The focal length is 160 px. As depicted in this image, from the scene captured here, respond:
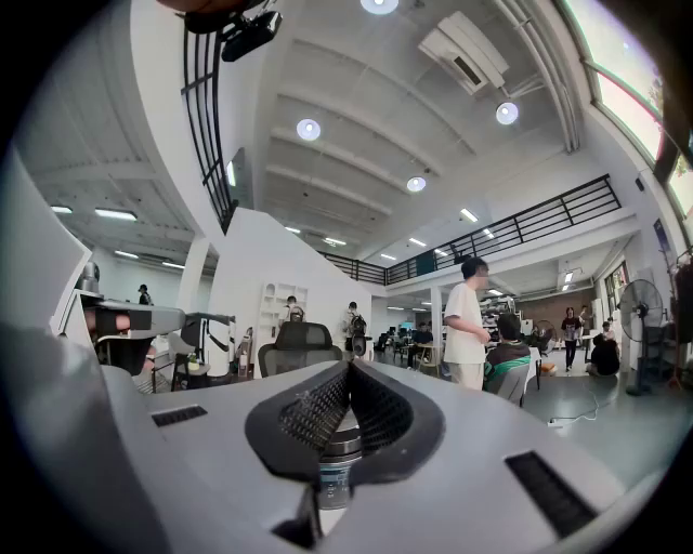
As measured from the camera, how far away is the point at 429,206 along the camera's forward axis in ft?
18.32

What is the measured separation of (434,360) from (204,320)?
15.639ft

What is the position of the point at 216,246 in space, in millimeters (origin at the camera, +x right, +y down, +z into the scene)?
(-2818, -683, 2799)

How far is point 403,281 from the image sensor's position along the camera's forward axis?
5.89 m

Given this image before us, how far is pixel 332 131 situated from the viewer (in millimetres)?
3845

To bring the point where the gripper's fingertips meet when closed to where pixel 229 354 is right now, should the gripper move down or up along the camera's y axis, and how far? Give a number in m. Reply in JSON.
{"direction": "down", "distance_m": 1.085}

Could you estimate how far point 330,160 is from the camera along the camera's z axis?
4850 millimetres

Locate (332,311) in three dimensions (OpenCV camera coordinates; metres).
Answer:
(-0.474, 0.812, 4.070)

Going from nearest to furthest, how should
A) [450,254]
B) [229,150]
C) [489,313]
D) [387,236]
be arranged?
[229,150] → [489,313] → [450,254] → [387,236]

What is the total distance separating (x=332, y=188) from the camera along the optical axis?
578.1cm

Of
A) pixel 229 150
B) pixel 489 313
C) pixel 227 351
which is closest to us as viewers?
pixel 227 351

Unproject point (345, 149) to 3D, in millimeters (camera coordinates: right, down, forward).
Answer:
(-186, -4118, 4423)

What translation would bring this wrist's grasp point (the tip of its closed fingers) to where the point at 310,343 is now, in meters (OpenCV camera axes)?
(-0.248, 0.344, 0.846)

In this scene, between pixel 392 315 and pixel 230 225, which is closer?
pixel 230 225

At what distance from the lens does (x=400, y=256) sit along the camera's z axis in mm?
9140

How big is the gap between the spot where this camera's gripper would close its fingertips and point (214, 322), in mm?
2642

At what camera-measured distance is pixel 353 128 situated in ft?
12.20

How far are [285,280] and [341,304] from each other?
154.3cm

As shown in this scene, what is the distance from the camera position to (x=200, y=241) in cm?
226.6

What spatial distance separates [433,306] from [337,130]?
595.8 cm

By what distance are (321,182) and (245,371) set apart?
6.26 metres

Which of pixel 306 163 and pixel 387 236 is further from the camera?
pixel 387 236

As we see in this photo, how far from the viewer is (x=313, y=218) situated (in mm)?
7414

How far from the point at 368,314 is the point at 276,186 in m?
5.98

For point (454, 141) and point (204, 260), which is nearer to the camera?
point (204, 260)

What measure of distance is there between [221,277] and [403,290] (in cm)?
559.6

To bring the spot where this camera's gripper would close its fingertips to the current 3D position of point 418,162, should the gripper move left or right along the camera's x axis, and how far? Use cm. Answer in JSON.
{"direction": "right", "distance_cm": 219.0}
